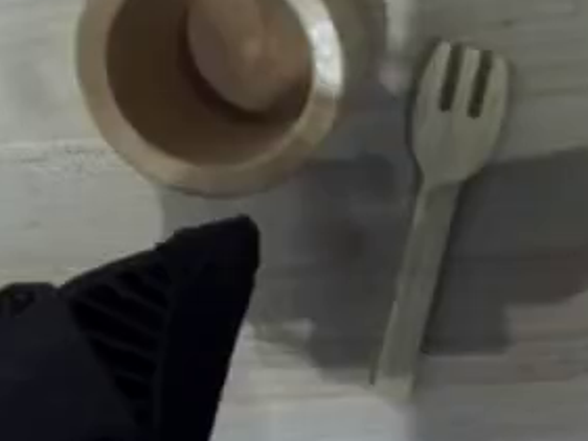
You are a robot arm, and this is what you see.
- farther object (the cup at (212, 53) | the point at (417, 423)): The point at (417, 423)
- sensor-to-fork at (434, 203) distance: 225 millimetres
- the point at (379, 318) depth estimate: 243 millimetres
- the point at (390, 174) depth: 228 millimetres
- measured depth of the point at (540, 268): 228 millimetres
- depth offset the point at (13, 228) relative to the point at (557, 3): 51 millimetres
